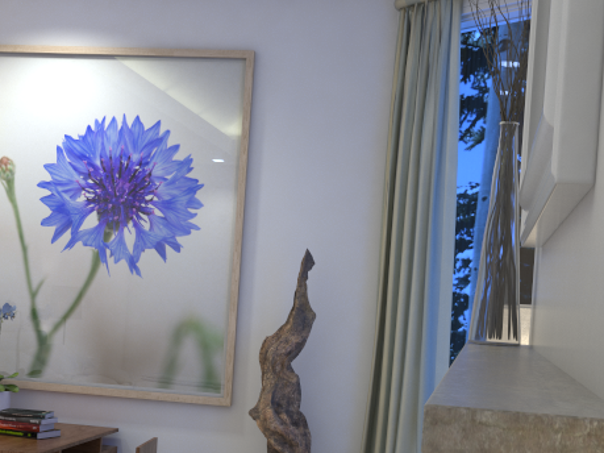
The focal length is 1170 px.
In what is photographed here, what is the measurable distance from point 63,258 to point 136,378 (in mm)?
598

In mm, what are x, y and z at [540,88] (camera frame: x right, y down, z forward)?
(328, -189, 1645)

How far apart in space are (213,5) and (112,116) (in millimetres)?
624

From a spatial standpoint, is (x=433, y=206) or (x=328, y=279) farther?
(x=328, y=279)

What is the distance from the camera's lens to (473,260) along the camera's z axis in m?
4.42

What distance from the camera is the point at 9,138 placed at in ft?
16.4

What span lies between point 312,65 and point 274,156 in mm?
399

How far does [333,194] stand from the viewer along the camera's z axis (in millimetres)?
4767

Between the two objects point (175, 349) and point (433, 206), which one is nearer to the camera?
point (433, 206)

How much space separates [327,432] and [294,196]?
0.97 m

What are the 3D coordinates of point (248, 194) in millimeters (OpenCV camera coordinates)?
(-224, -131, 4821)

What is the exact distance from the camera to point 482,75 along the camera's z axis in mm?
4480

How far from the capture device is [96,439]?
15.1 feet

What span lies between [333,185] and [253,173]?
0.34 metres

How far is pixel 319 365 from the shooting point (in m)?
4.72

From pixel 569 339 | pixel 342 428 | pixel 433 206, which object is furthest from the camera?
pixel 342 428

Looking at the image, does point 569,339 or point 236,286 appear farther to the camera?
point 236,286

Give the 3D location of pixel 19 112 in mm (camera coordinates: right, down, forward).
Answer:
(-1214, -487, 4992)

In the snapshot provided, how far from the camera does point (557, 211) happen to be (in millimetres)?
1111

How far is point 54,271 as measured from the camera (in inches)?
194

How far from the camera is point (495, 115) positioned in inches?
174

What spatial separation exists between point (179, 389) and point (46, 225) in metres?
0.90

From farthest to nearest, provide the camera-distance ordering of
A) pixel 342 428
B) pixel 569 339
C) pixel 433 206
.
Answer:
pixel 342 428
pixel 433 206
pixel 569 339
